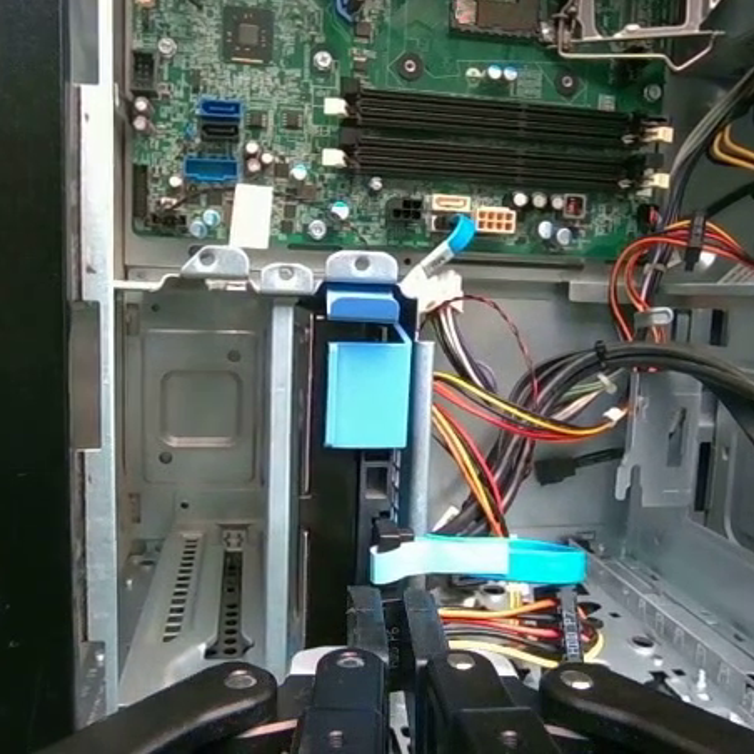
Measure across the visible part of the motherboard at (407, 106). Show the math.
True span: about 24.5 cm
Endpoints: (129, 106), (659, 106)
Span in the image = 659 - 129 = 530 px
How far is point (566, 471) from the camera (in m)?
0.343
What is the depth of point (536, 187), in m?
0.307
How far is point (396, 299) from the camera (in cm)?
17.1
